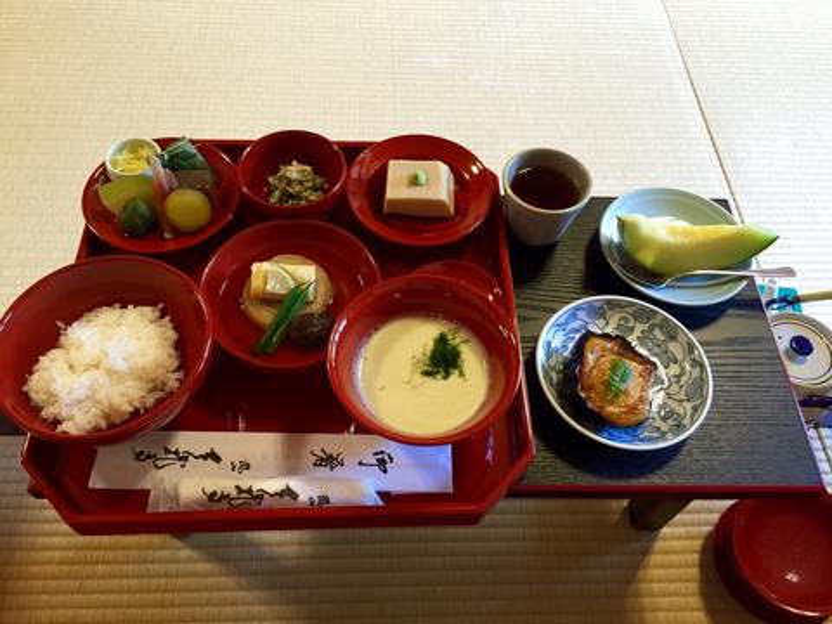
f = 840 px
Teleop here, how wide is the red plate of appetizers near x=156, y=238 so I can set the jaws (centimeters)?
Around 12.2 centimeters.
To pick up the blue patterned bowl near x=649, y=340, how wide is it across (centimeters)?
Around 13.9 centimeters.
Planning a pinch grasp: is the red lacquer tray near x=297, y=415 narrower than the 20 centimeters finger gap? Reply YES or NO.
NO.
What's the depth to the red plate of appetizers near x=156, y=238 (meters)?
Around 0.651 meters.
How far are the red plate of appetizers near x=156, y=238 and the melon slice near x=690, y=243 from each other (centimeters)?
Around 41.7 centimeters.
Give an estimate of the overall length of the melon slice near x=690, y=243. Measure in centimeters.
Around 11.7 centimeters.
